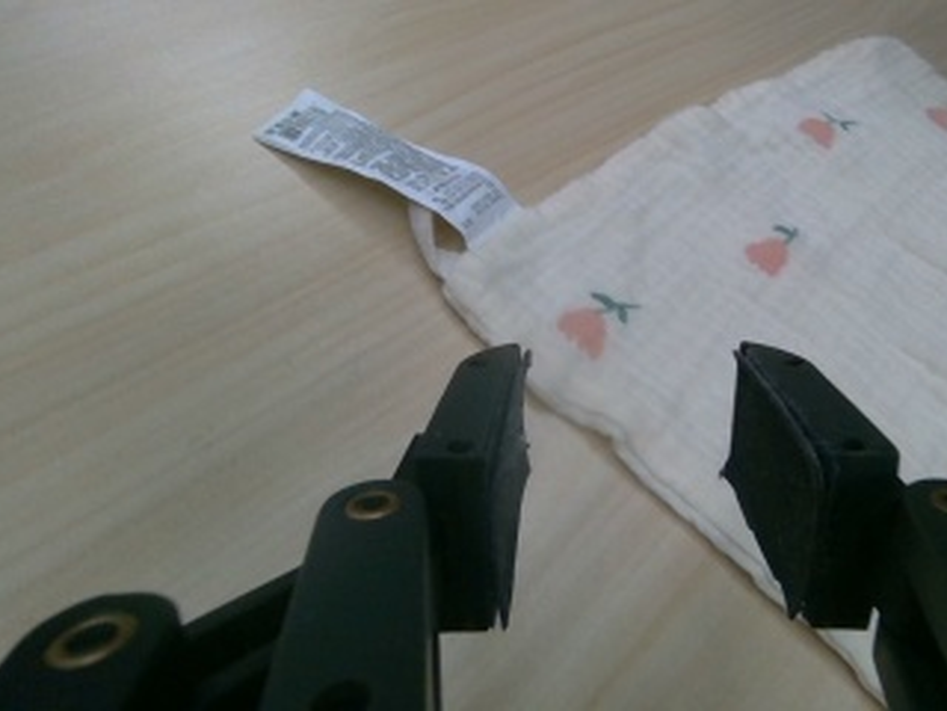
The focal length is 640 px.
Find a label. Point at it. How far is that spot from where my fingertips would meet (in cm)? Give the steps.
Where the fingertips would meet: at (623, 398), depth ≈ 11.4 cm
Label: at (389, 155), depth ≈ 21.8 cm
Ahead = object depth − fingertip depth = 21.8 − 11.4 = 10.4 cm
Right of the fingertips ≈ -7.1 cm
Down from the fingertips ≈ -7.6 cm
Distance = √(ahead² + right² + down²) = √(10.4² + (-7.1)² + (-7.6)²) = 14.7 cm
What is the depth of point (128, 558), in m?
0.14
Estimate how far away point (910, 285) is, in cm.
23.2
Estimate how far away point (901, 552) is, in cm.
7.0
